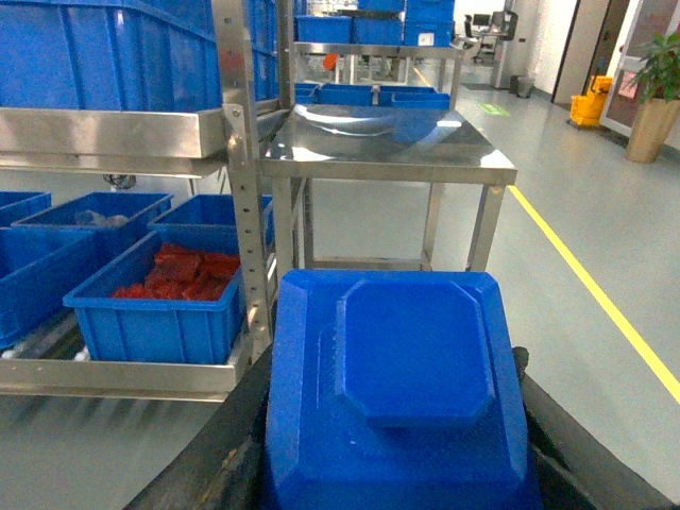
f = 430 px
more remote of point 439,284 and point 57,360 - Point 57,360.
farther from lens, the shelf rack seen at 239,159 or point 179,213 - Point 179,213.
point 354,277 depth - 7.5 centimetres.
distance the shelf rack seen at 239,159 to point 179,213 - 80.8 centimetres.
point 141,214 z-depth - 148.6 centimetres.
